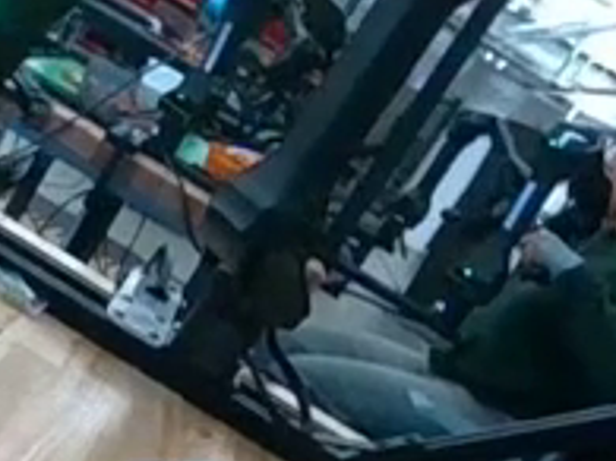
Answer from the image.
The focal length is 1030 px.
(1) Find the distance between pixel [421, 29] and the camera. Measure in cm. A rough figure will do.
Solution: roughly 73cm
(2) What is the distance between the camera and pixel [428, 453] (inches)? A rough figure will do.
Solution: roughly 30in
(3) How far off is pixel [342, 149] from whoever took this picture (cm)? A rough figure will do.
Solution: roughly 74cm
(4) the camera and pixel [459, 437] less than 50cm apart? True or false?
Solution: false
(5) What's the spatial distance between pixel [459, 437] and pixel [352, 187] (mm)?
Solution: roughly 198mm
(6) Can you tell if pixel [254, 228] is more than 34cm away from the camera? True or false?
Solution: true
